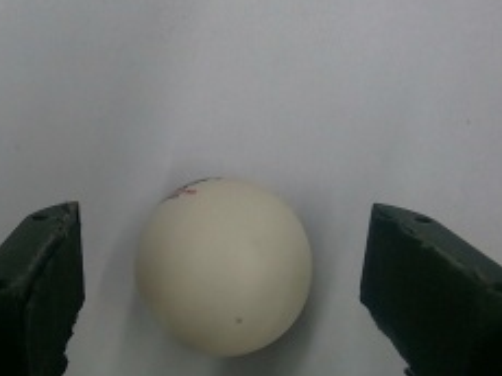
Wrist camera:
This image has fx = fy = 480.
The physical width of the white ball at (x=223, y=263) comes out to 0.04 meters.
